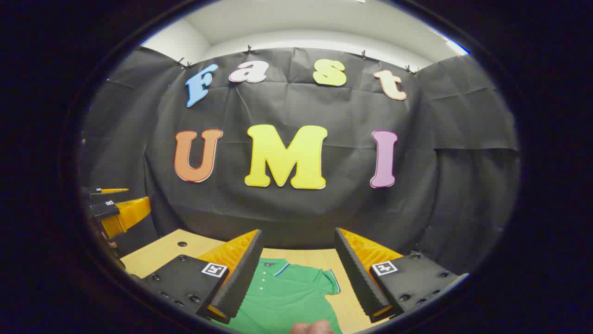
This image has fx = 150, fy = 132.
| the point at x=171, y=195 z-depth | 54 centimetres |
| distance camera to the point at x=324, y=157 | 63 centimetres |
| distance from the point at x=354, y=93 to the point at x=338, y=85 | 10 centimetres |
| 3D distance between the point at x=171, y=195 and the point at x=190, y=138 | 34 centimetres |
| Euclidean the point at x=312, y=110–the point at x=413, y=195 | 74 centimetres |
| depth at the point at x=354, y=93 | 66 centimetres |
